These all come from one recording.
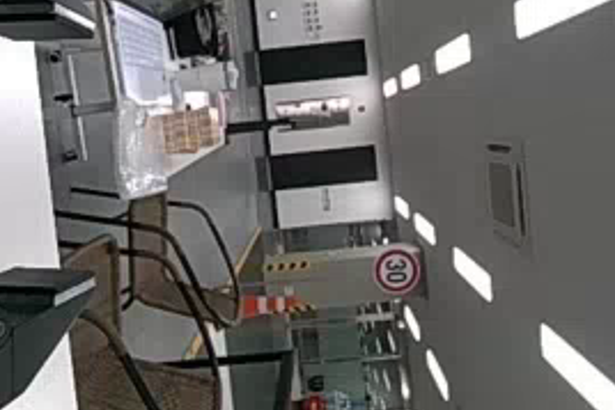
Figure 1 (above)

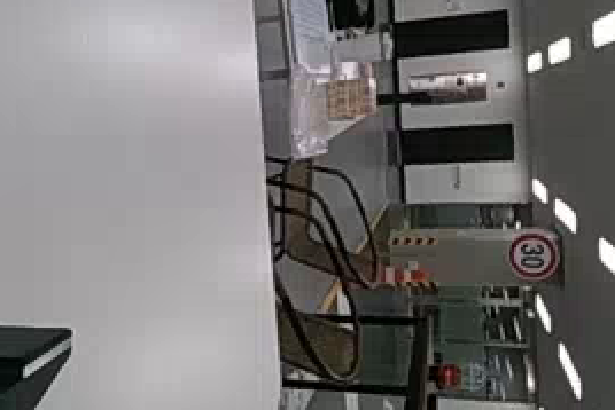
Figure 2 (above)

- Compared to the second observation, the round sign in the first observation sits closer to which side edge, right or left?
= left
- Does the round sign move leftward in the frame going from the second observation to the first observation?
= yes
